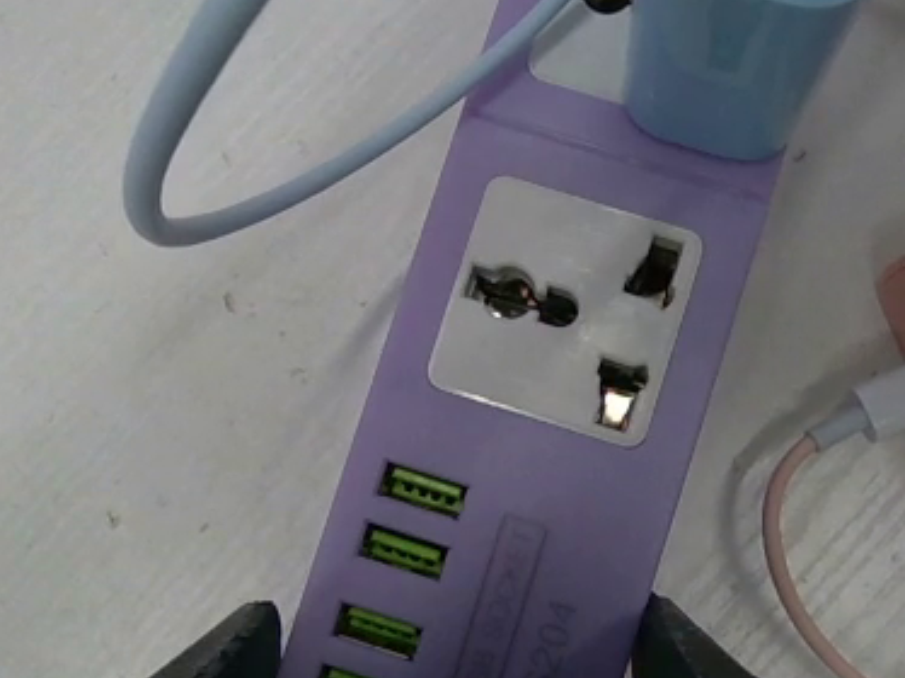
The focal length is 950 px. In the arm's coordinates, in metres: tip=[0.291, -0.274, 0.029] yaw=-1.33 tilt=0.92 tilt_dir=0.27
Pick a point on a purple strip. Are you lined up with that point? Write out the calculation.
Purple strip: at (548, 502)
Where the gripper would land if it went straight down: (462, 616)
Offset right in the image ≈ 0.014 m
Offset up in the image ≈ 0.017 m
Image right, in the arm's axes = (cos(yaw), sin(yaw)) = (cos(-1.33), sin(-1.33)) = (0.238, -0.971)
Image up, in the arm's axes = (-sin(yaw), cos(yaw)) = (0.971, 0.238)
Move = offset right × image right + offset up × image up = 0.014 × (0.238, -0.971) + 0.017 × (0.971, 0.238) = (0.020, -0.010) m
Goal = tip + move = (0.291, -0.274) + (0.020, -0.010) = (0.311, -0.284) m
Length of the move = √(0.020² + (-0.010)²) = 0.022 m
Lined up (within 0.02 m)? 0.022 ≥ 0.02, so no
